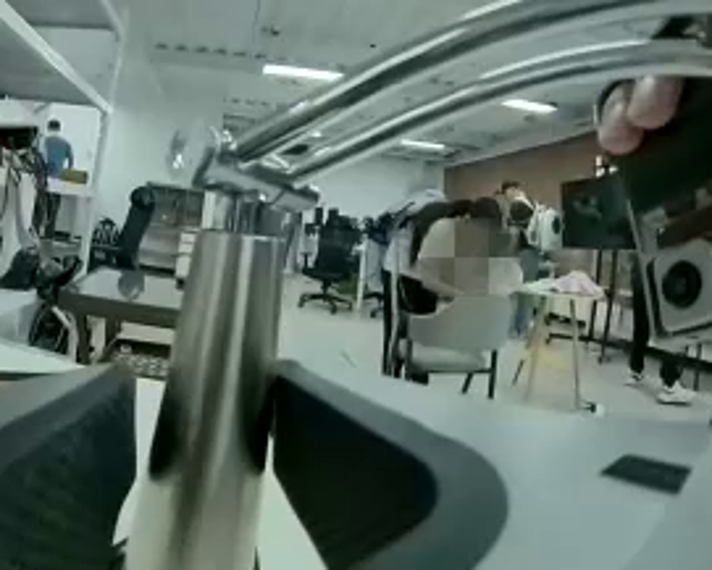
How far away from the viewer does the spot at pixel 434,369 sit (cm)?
199.3 cm
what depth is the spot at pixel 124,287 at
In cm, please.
134.4 cm
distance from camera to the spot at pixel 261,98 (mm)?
4381 mm
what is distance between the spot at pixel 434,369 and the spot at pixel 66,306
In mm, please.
1585 mm
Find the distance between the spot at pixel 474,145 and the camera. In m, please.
5.551 m
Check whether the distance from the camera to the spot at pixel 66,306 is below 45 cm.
no
